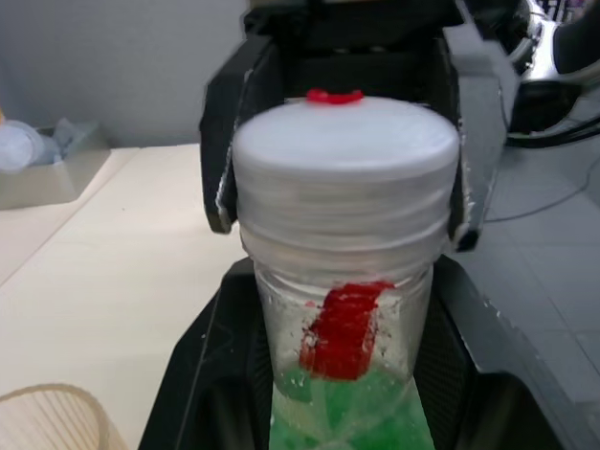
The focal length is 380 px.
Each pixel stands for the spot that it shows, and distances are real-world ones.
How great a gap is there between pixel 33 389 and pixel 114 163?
1.675ft

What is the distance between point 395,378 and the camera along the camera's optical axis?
0.070m

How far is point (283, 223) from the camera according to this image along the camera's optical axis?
0.183 feet

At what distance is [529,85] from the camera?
0.836 feet

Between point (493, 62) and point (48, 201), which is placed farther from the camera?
point (48, 201)

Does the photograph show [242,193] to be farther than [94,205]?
No

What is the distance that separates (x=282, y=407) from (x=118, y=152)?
0.648m

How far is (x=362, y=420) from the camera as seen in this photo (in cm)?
7.5

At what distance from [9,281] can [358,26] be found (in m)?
0.398

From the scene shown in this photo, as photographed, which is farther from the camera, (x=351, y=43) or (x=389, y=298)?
(x=351, y=43)

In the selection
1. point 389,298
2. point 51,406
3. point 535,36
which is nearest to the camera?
point 389,298

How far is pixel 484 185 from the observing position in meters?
0.063

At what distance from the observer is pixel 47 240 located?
1.330ft

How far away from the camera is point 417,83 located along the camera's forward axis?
0.106 meters

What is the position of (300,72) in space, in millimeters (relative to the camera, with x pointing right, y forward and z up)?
(0, 109, 45)

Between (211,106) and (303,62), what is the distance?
42 mm

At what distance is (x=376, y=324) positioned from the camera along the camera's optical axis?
2.37 inches

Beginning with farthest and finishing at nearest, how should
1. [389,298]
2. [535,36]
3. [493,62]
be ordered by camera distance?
[535,36] → [493,62] → [389,298]

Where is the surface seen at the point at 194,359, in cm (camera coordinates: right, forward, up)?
(-1.7, 5.9, -2.1)

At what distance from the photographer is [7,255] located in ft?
1.267

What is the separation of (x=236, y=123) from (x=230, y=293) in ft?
0.107

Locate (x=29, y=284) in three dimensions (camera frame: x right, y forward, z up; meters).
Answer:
(-0.253, 0.345, -0.056)

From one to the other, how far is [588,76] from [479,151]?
0.798 feet
